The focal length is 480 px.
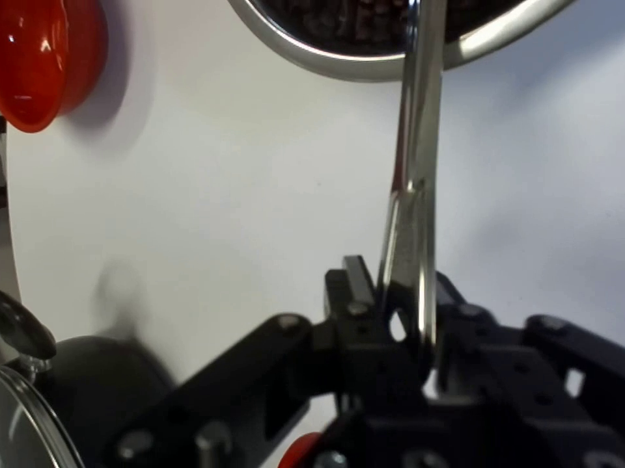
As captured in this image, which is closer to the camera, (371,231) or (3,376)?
(371,231)

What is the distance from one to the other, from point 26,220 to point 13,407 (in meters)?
0.233

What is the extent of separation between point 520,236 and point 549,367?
0.470ft

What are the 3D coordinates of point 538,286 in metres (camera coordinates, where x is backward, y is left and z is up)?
(-0.233, -0.107, -0.025)

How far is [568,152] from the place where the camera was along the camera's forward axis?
0.217 meters

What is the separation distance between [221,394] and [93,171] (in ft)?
1.350

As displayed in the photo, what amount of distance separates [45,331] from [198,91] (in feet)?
0.715

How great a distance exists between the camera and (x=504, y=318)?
0.803ft

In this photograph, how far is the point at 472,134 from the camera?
23.9 cm

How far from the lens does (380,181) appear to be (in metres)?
0.273

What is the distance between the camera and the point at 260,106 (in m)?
0.315

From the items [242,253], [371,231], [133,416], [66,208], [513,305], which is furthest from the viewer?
[66,208]

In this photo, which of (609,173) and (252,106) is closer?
(609,173)

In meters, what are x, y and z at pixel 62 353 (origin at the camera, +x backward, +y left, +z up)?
(-0.406, 0.217, -0.104)

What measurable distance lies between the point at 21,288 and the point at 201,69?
43.4 cm

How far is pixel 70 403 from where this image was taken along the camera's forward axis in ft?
1.170

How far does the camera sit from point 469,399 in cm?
10.8

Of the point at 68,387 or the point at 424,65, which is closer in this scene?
the point at 424,65

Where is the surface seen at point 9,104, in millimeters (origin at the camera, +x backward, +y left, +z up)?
(-422, 275, 118)

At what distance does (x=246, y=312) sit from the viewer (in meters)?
0.357

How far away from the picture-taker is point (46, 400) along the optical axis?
350 mm

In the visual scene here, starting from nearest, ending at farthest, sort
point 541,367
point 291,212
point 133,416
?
point 541,367, point 291,212, point 133,416
